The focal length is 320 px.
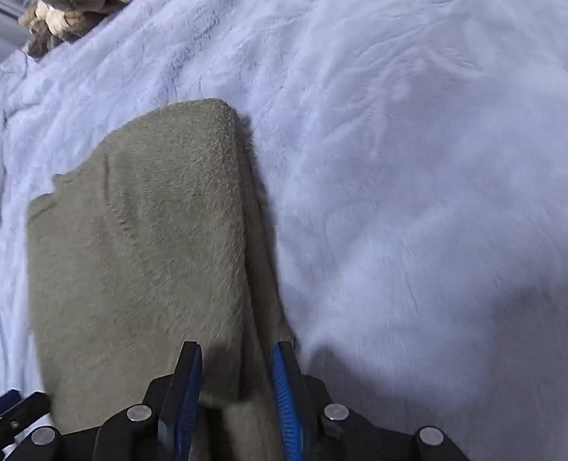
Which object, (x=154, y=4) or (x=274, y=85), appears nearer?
(x=274, y=85)

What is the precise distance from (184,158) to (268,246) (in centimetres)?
7.3

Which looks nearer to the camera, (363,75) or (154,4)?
(363,75)

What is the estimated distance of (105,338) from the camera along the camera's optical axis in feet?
0.58

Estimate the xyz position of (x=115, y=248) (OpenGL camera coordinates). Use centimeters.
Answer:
(-10.8, -0.9, -18.9)

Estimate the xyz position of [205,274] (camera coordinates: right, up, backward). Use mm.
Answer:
(-39, -22, -154)

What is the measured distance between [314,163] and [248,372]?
0.10 meters

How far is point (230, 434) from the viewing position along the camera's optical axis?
0.13 m

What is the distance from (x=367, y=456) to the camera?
60 millimetres

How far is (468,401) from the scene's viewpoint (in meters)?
0.10

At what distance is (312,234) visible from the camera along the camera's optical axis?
148 millimetres

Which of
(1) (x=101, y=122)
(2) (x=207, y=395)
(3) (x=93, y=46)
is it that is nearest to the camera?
(2) (x=207, y=395)

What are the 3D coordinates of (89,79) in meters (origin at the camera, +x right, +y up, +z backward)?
(-0.244, 0.211, -0.336)

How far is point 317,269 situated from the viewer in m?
0.14

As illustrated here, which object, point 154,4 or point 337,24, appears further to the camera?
point 154,4

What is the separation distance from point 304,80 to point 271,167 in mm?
62

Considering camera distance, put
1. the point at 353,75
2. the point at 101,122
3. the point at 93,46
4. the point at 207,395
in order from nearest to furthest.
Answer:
the point at 207,395 → the point at 353,75 → the point at 101,122 → the point at 93,46

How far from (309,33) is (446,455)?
23.3 cm

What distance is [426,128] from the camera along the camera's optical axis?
0.447 feet

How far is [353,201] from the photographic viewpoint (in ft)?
0.47

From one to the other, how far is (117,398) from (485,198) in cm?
22.6

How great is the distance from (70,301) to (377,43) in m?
0.27

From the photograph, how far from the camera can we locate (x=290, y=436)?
76 mm
